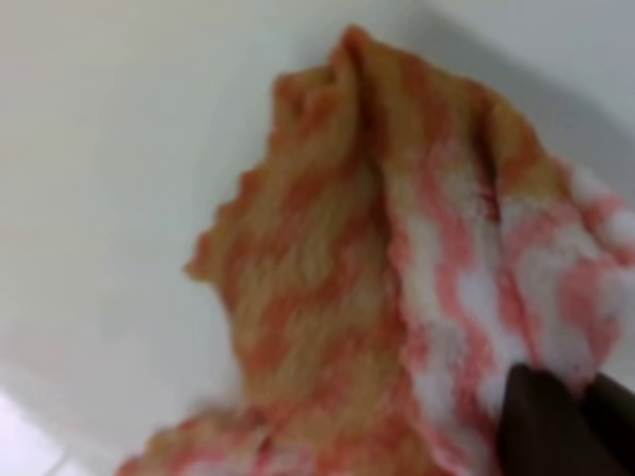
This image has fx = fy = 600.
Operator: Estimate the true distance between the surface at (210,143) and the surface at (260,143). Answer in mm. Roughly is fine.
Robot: 13 millimeters.
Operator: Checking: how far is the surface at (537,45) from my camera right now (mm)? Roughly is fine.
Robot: 142 millimeters.
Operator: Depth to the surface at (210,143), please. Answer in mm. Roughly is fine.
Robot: 155 millimeters.
